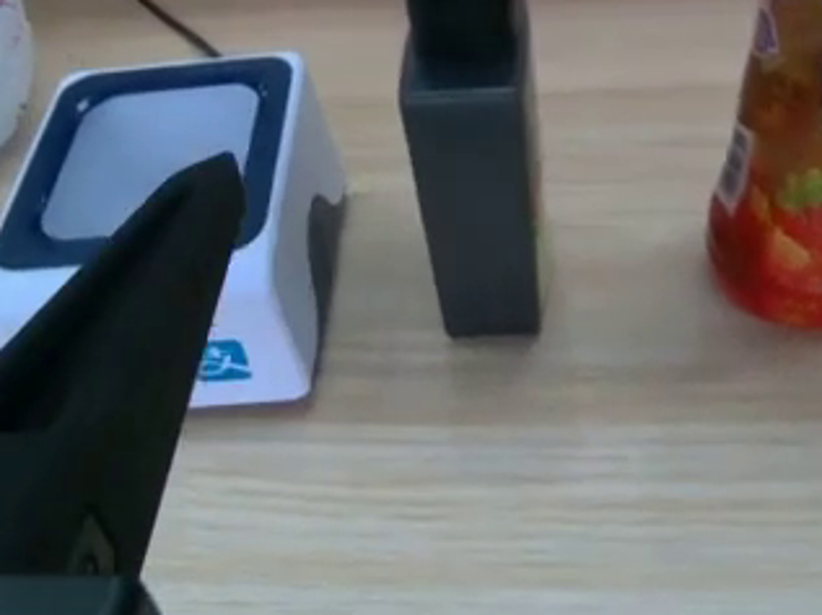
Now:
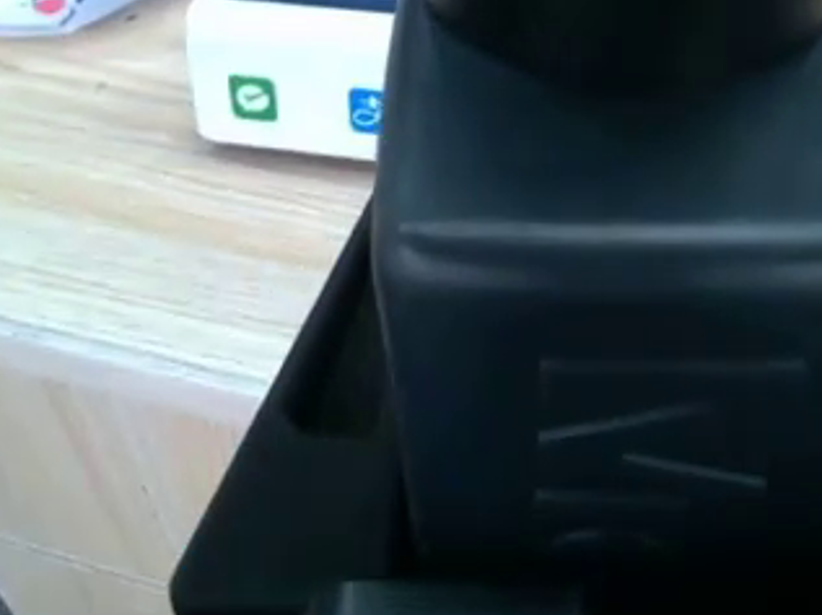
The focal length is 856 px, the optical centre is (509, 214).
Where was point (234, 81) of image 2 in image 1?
hidden
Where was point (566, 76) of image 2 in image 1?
moved
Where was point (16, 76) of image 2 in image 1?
out of view
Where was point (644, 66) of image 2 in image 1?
moved
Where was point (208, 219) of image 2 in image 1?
hidden
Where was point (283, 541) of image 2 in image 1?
on the gripper
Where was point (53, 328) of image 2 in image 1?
out of view
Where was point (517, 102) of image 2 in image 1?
moved
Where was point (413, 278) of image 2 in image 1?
on the gripper
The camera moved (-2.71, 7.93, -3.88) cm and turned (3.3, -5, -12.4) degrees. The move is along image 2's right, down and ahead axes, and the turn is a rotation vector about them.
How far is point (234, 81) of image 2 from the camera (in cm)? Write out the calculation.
In image 1: hidden, so can't triangulate
Depth by eye ≈ 31.2 cm
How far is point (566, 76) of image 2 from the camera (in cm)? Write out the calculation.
In image 1: it moved, so can't triangulate
Depth by eye ≈ 6.2 cm
